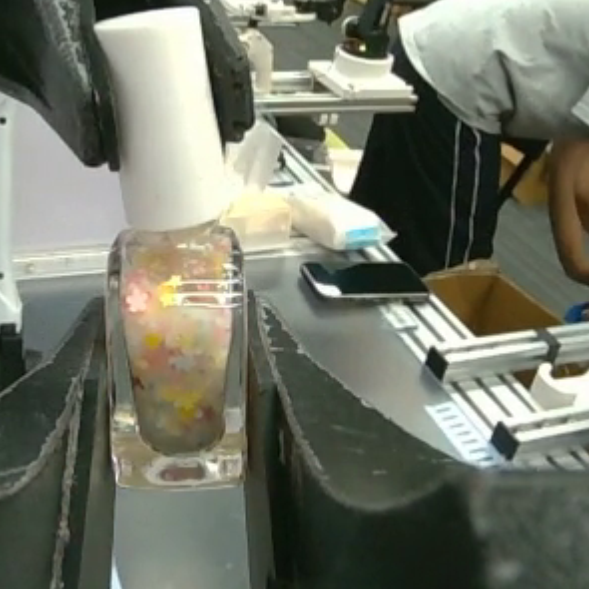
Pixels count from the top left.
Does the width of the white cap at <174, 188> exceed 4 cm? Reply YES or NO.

NO

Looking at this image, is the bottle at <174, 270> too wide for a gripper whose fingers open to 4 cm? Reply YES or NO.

NO

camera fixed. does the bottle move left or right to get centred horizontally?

right

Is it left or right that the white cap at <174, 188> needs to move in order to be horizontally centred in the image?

right

